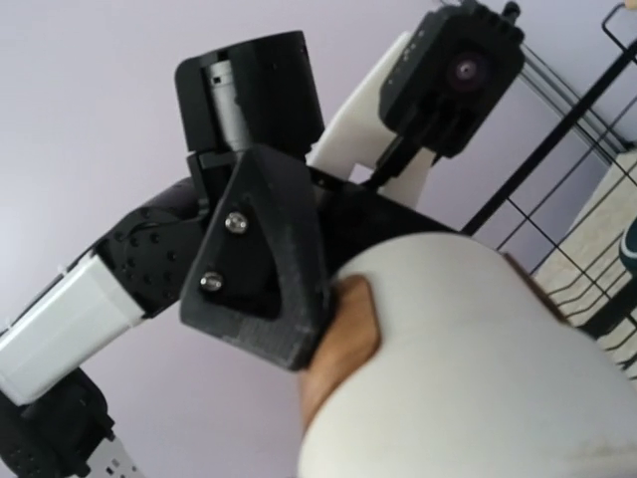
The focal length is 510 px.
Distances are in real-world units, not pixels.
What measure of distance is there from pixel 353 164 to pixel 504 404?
0.14 m

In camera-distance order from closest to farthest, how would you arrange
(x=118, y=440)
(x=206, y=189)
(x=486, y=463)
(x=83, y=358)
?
(x=486, y=463), (x=206, y=189), (x=83, y=358), (x=118, y=440)

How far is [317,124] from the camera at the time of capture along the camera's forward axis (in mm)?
256

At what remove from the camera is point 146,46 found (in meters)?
0.67

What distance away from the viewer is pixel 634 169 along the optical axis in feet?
2.03

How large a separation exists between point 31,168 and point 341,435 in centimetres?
70.7

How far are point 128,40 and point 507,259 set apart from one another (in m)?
0.68

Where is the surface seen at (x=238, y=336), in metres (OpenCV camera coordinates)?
(-0.020, 0.026, 0.134)

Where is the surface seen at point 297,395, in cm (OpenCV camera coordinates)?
(-2.3, 22.0, 69.8)

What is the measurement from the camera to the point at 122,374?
67.8 cm

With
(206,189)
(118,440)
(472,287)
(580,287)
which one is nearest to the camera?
(472,287)

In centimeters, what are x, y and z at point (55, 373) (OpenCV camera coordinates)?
(-19.1, 9.9, 34.4)

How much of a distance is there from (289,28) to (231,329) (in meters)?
0.64

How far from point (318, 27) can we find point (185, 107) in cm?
49.5

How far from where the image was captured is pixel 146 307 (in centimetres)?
29.6

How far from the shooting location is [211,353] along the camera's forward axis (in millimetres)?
687

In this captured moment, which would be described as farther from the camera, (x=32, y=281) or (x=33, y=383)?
(x=32, y=281)

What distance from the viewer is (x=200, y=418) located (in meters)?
0.69

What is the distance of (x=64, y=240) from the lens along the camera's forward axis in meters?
0.66

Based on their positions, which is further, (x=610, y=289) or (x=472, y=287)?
(x=610, y=289)

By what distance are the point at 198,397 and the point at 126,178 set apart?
32.0cm

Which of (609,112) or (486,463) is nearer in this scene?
(486,463)

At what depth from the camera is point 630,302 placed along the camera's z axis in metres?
0.26
